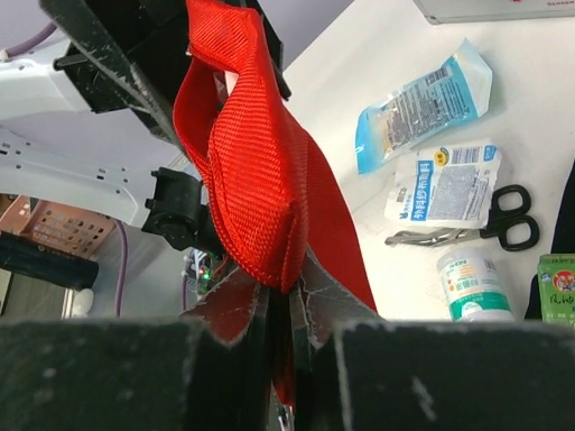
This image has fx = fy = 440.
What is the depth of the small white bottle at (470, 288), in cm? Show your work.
Physical span ≈ 4.2 cm
Edge pixels: (447, 295), (500, 281)
Span in pixels = √((500 − 447)² + (295 − 281)²) = 55 px
Depth = focal length × physical span ÷ span in pixels = 440 × 4.2 ÷ 55 = 33.6 cm
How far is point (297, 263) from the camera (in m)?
0.095
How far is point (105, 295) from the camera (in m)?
0.866
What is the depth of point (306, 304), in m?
0.084
